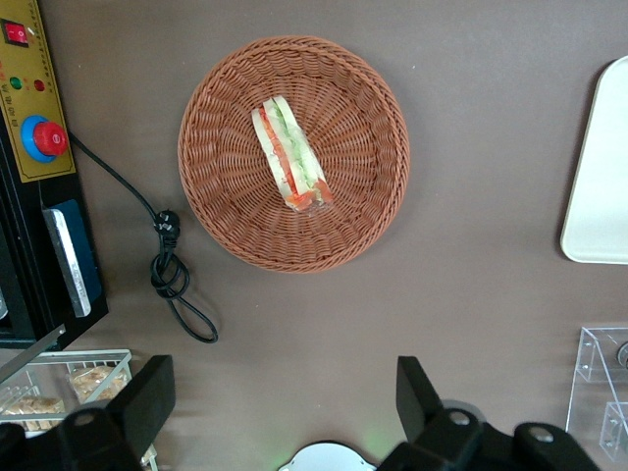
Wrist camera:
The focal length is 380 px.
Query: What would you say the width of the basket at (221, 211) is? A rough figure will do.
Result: 29 centimetres
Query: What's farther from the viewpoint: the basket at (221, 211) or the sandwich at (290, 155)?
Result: the basket
